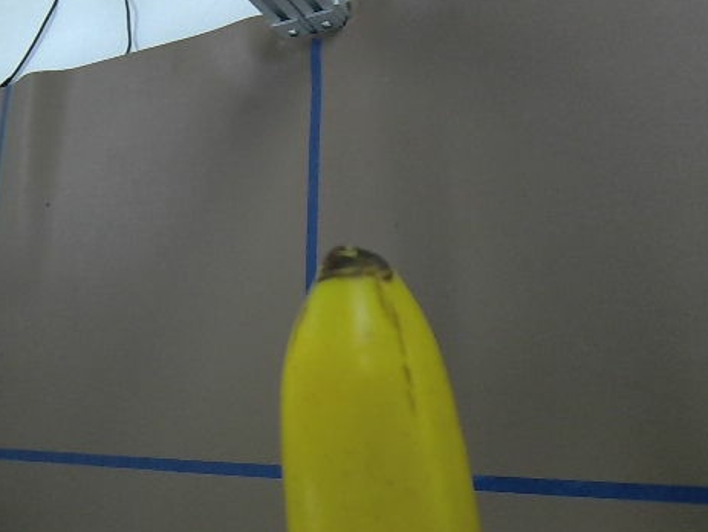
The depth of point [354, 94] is 59cm.
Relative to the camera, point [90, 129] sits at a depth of 71cm.
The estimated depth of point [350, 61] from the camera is 59cm.
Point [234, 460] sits 56cm from the camera.
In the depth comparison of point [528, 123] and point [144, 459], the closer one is point [528, 123].
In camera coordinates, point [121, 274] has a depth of 65cm.
